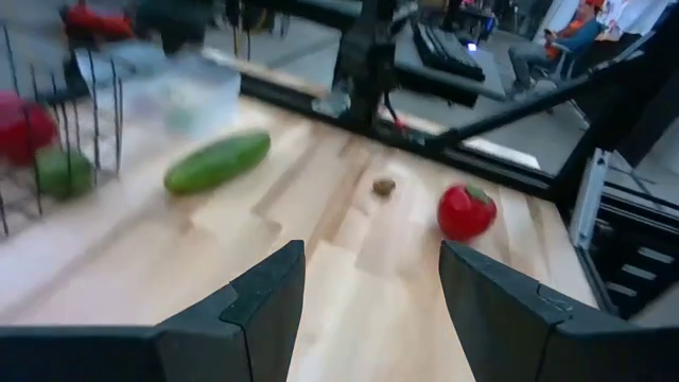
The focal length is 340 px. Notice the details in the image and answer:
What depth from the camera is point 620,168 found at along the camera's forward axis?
10.765 ft

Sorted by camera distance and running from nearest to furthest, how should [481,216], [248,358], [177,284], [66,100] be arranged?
[248,358] → [177,284] → [481,216] → [66,100]

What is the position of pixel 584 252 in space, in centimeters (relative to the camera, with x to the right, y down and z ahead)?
(33.3, 8.0, 46.9)

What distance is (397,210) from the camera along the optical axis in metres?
0.45

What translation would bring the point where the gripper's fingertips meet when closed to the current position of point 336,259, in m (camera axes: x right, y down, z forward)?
(-0.016, 0.048, 0.247)

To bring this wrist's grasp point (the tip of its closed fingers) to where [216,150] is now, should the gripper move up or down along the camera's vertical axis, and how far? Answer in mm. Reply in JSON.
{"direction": "up", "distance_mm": 71}

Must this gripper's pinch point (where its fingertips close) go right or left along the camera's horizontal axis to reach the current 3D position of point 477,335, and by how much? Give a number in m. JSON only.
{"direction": "right", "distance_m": 0.022}

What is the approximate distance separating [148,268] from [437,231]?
32.0 centimetres

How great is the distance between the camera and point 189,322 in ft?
0.19

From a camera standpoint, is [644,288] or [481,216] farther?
[644,288]

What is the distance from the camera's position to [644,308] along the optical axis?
1.969 feet

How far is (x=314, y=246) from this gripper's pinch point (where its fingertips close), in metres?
0.26

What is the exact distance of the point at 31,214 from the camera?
0.31 m

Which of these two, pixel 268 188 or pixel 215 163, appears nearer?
pixel 215 163

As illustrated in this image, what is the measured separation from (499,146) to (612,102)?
0.792 ft

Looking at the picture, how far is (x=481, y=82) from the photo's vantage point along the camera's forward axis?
0.87 metres

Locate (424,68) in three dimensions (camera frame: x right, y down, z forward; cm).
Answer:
(20.7, -31.7, 86.3)

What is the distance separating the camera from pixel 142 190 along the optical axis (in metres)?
0.37

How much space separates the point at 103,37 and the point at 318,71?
1.86 m

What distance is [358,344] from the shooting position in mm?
284

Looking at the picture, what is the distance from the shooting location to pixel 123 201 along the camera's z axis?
13.95 inches

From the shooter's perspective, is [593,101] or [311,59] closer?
[593,101]

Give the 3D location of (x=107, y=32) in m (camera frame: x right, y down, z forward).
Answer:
(-1.640, -1.131, 2.374)

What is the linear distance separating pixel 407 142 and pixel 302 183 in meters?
0.23

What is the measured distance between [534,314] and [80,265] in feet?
1.11

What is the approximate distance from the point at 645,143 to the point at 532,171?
12.080ft

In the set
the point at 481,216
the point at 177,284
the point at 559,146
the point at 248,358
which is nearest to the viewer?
the point at 248,358
